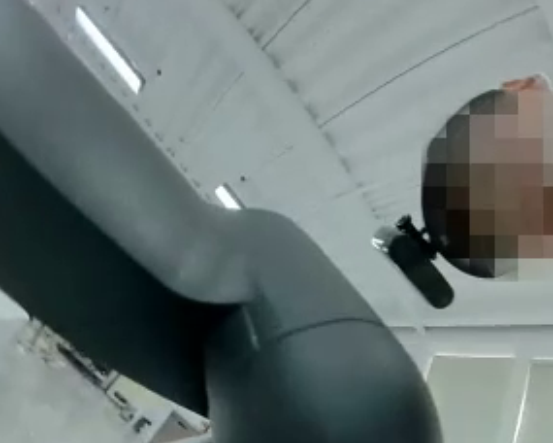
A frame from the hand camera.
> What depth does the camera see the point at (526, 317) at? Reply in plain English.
Somewhere near 5.8 feet.
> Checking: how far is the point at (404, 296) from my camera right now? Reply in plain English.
7.9 feet or so.
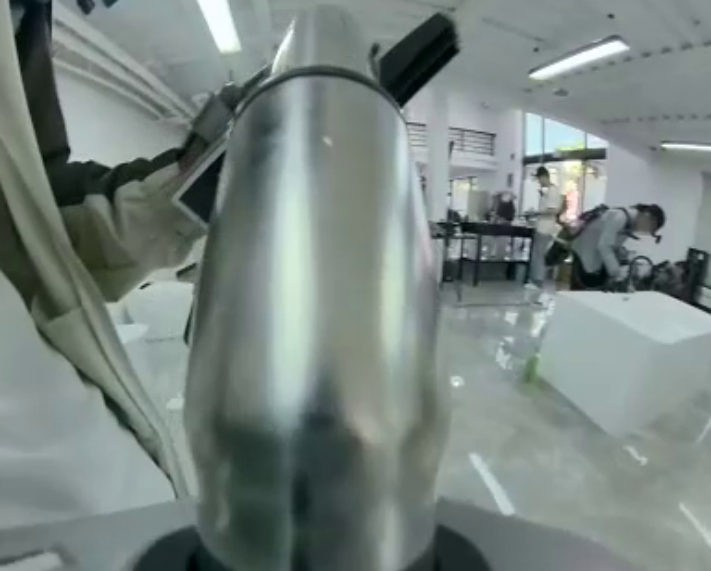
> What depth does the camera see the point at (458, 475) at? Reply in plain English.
Somewhere near 3.0 feet.
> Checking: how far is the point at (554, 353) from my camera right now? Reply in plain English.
4.9 feet or so.
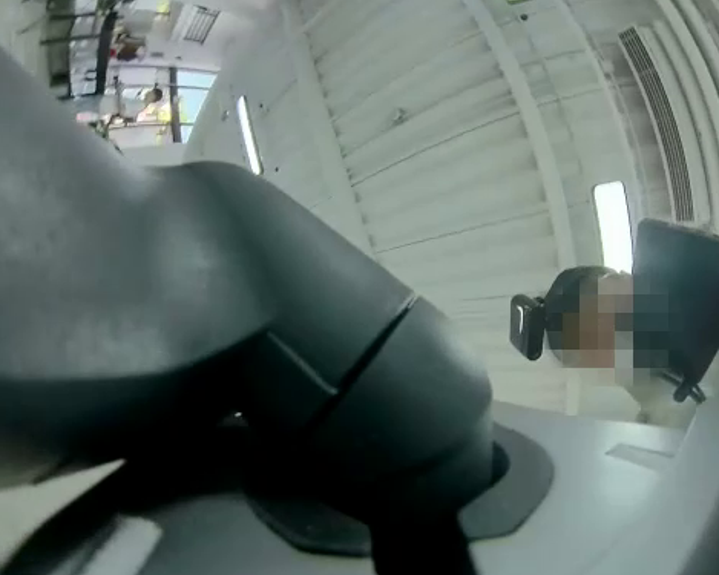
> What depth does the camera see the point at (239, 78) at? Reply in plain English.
Somewhere near 8.6 feet.
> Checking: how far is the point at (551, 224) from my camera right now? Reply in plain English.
4.0 feet or so.
